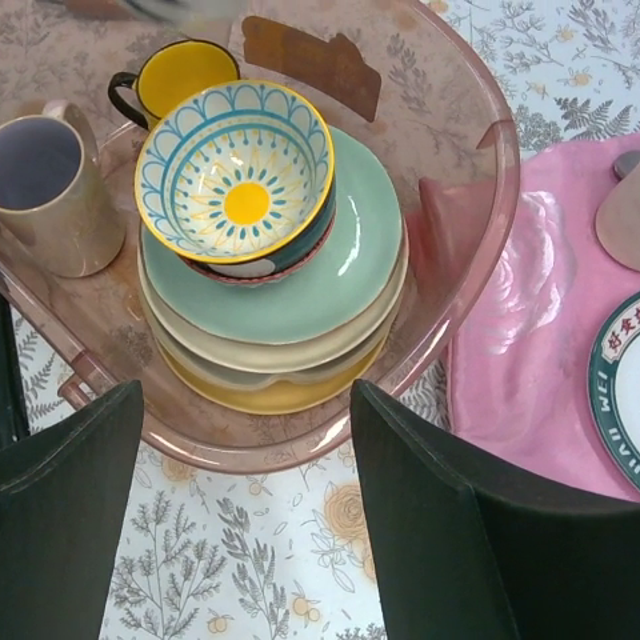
When listing objects in order starting from the image's left edge, does the yellow mug at (x=186, y=67) come after or before the gripper? before
If the camera pans right, will the yellow mug at (x=186, y=67) drift toward the middle of the frame? no
